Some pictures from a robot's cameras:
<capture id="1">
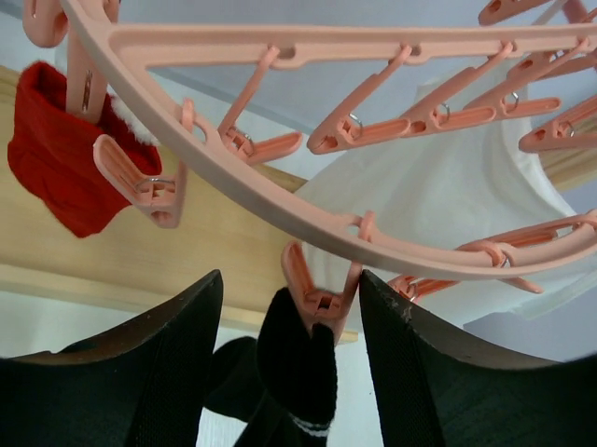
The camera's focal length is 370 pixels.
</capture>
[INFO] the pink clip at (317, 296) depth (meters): 0.161
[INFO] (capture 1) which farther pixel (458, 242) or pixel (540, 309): pixel (458, 242)
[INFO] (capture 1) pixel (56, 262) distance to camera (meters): 0.410
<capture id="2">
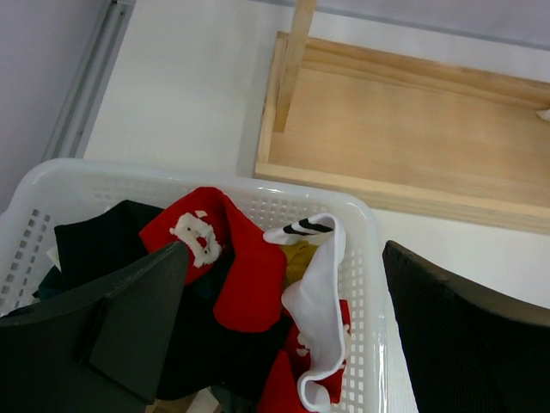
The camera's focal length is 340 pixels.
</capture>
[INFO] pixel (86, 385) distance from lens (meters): 0.077
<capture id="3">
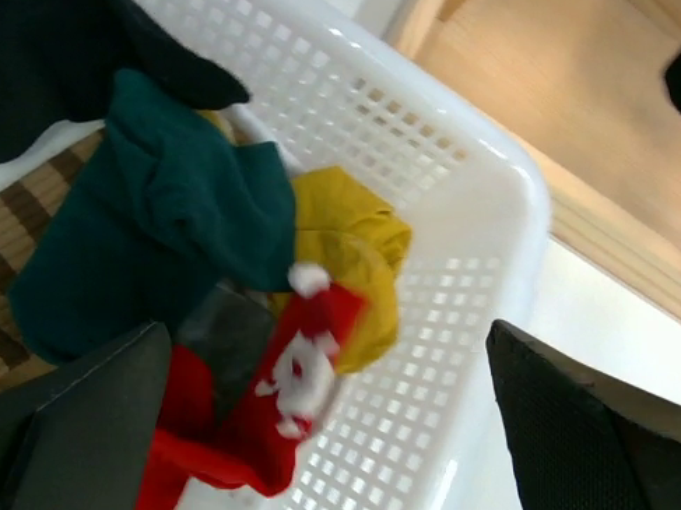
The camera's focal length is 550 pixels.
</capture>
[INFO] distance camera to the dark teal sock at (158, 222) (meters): 0.232
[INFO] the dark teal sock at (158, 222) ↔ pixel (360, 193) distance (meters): 0.109
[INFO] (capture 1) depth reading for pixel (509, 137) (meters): 0.307
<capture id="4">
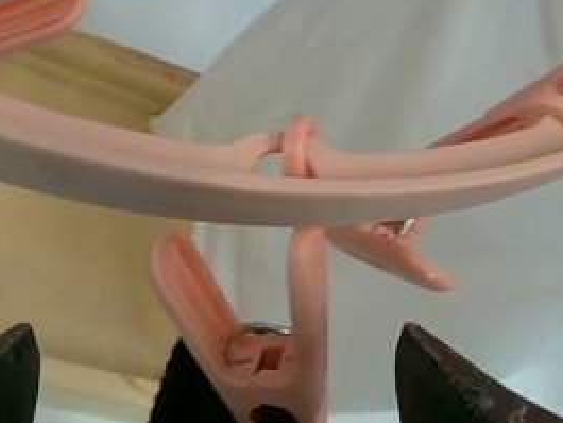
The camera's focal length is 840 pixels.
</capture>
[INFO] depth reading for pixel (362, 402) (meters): 0.396
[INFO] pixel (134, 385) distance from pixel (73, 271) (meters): 0.098
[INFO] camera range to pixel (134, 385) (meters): 0.479
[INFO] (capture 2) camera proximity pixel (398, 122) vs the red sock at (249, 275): red sock at (249, 275)
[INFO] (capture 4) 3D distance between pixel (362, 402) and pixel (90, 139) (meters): 0.304
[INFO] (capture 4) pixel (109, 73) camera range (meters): 0.566
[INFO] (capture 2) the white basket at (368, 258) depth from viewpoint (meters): 0.325
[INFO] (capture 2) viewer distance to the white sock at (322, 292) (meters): 0.297
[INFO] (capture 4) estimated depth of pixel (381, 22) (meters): 0.415
